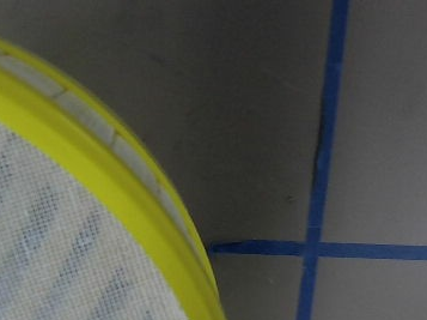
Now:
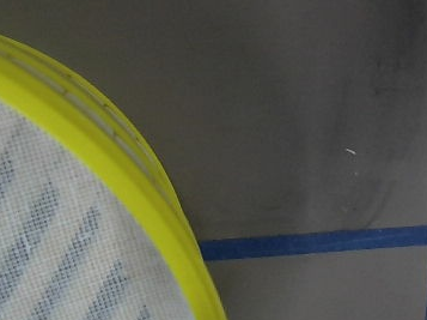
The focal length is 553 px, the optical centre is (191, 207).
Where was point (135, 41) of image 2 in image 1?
out of view
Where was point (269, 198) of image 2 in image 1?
out of view
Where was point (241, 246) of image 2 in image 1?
out of view
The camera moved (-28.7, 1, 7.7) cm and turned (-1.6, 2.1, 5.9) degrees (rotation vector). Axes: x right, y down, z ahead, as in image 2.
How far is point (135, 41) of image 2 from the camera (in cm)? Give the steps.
Same point in image 1: out of view, so can't triangulate
Estimated depth ≈ 22.6 cm
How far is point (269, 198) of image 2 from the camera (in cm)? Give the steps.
Same point in image 1: out of view, so can't triangulate
Estimated depth ≈ 25.0 cm
